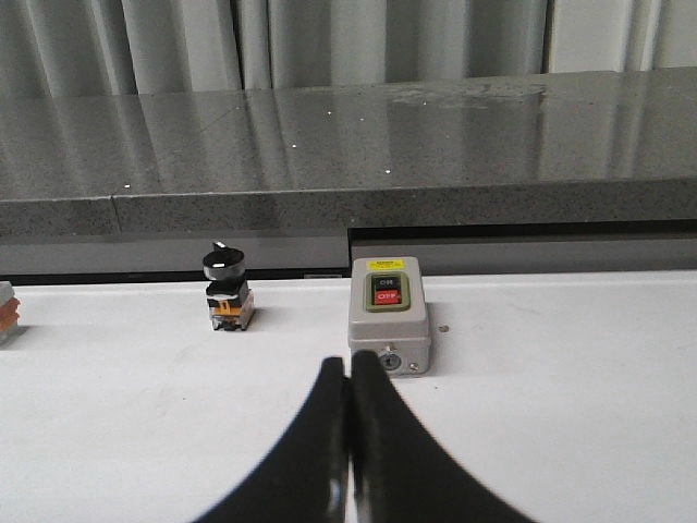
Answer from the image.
Operator: At what distance from the camera does the spot at pixel (234,49) appear? Use cm.
Robot: About 105.3 centimeters.
Operator: I want to know how far the spot at pixel (261,64) is from the camera. Use cm.
Robot: About 105.3 centimeters.
Operator: Looking at this photo, what's the depth of the spot at pixel (526,67)? Use cm.
Robot: About 104.0 centimeters.
Operator: checking depth order, the spot at pixel (330,32) or the spot at pixel (661,489) nearer the camera?
Robot: The spot at pixel (661,489).
Operator: Going by depth from the camera, is the spot at pixel (115,98) the nearer one relative to the spot at pixel (52,196)? (yes/no)
Robot: No.
Operator: How far are the spot at pixel (52,196) and the spot at pixel (661,489) from each other? Use cm.
Robot: About 53.6 centimeters.
